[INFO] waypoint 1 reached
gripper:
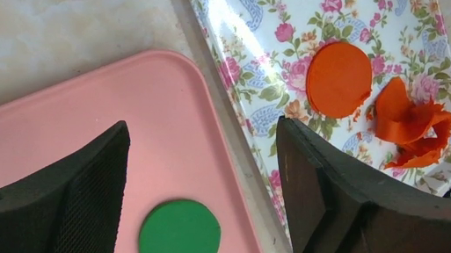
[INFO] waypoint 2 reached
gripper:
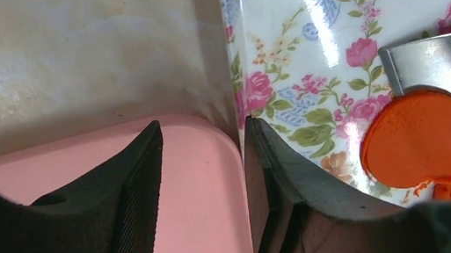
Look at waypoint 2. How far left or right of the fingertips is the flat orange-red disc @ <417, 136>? 10.8 centimeters to the right
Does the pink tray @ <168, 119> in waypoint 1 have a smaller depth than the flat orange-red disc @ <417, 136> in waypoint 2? no
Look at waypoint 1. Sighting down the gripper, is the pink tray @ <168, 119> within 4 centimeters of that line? no
